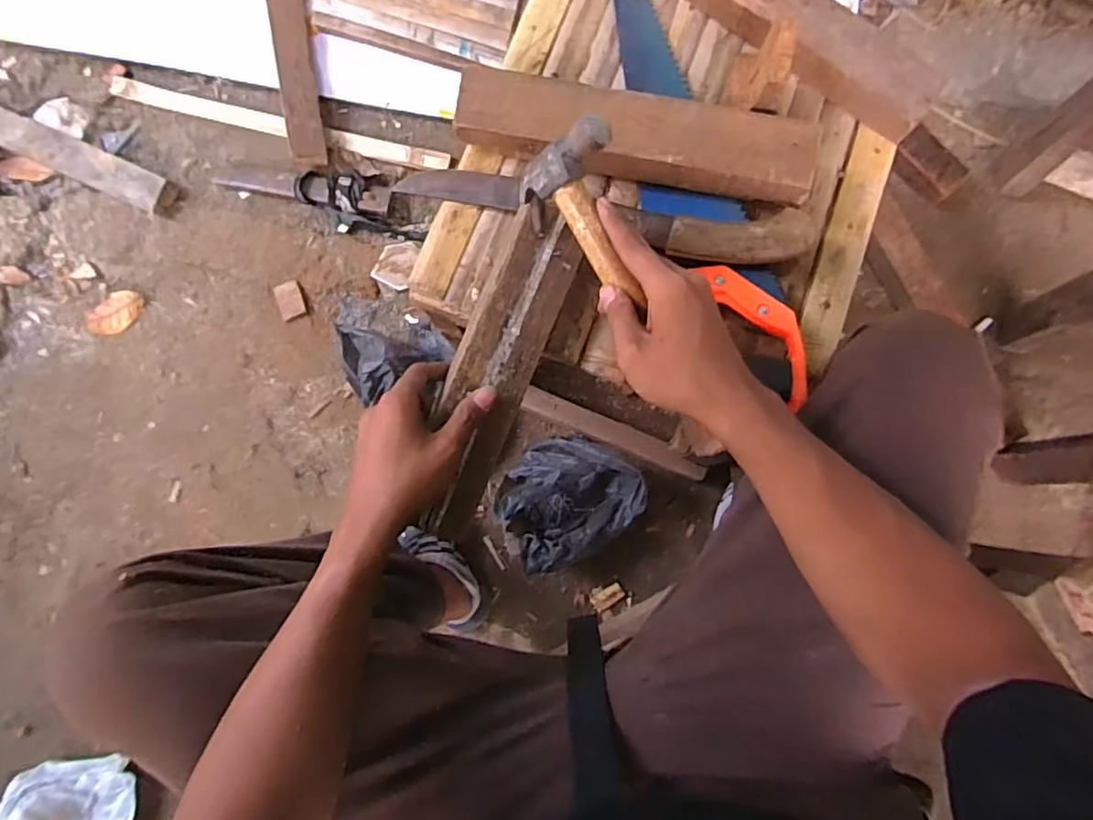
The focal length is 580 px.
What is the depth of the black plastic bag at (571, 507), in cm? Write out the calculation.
Opposite edges: (504, 531), (632, 464)
True span ≈ 21.0 cm
Span in pixels = √((632 - 504)² + (531 - 464)²) = 144 px
Distance from the camera = focal length × true span / span in pixels = 580 × 21.0 / 144 = 84.6 cm
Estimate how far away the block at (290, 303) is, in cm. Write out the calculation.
Opposite edges: (284, 282), (297, 319)
True span ≈ 6.3 cm
Span in pixels = √((297 - 284)² + (319 - 282)²) = 39 px
Distance from the camera = focal length × true span / span in pixels = 580 × 6.3 / 39 = 93.7 cm
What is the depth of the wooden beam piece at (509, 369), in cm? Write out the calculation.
Opposite edges: (557, 214), (426, 530)
True span ≈ 27.1 cm
Span in pixels = √((557 - 426)² + (530 - 214)²) = 342 px
Distance from the camera = focal length × true span / span in pixels = 580 × 27.1 / 342 = 46.0 cm
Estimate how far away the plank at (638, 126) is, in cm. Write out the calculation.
Opposite edges: (455, 105), (814, 167)
True span ≈ 31.1 cm
Span in pixels = √((814 - 455)² + (167 - 105)²) = 364 px
Distance from the camera = focal length × true span / span in pixels = 580 × 31.1 / 364 = 49.6 cm
